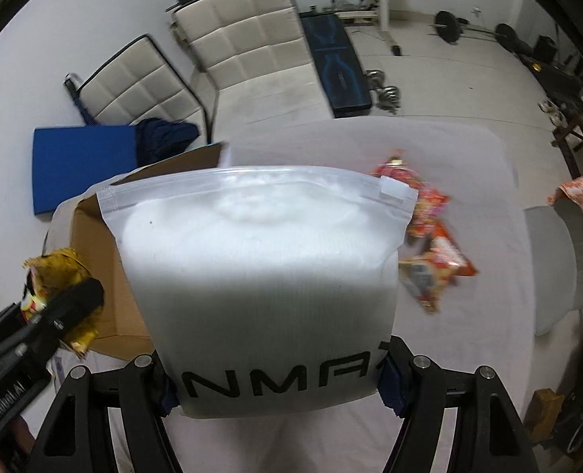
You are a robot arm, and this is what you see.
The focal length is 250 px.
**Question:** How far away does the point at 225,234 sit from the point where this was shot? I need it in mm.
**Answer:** Maybe 68 millimetres.

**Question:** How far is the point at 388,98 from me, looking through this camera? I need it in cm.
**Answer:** About 105.4 centimetres from the camera.

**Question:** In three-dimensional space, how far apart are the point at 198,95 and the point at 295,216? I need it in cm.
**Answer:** About 106.2 centimetres apart.

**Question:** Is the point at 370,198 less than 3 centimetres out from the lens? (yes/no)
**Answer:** no

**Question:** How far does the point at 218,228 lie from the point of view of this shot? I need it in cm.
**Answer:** Looks like 6.9 centimetres.

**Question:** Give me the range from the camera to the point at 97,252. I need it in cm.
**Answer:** Somewhere near 37.8 centimetres.

